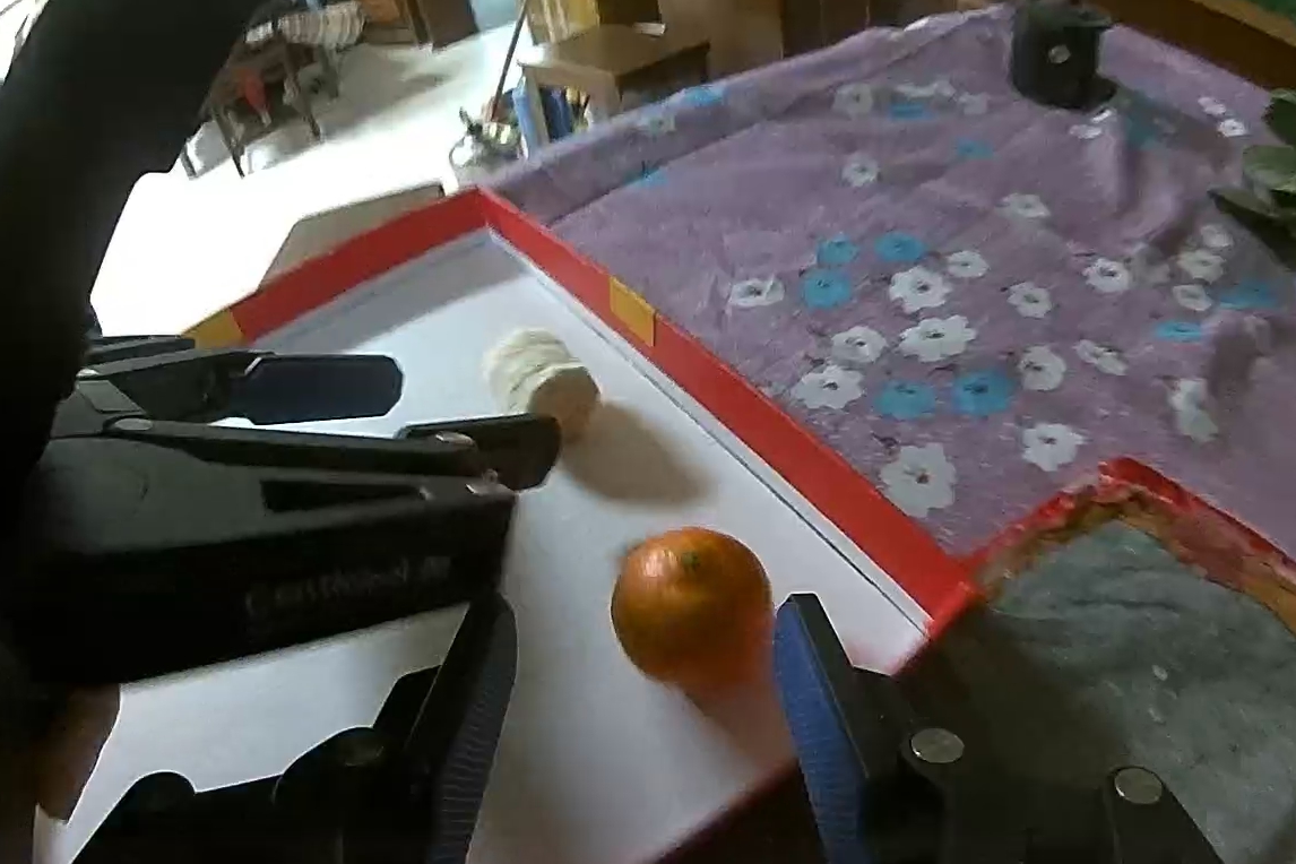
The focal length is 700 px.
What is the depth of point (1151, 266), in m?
0.23
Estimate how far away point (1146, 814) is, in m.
0.06
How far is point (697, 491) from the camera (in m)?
0.19
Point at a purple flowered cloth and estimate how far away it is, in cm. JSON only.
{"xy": [995, 294], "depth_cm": 23.1}
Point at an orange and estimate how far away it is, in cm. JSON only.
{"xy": [693, 601], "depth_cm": 13.2}
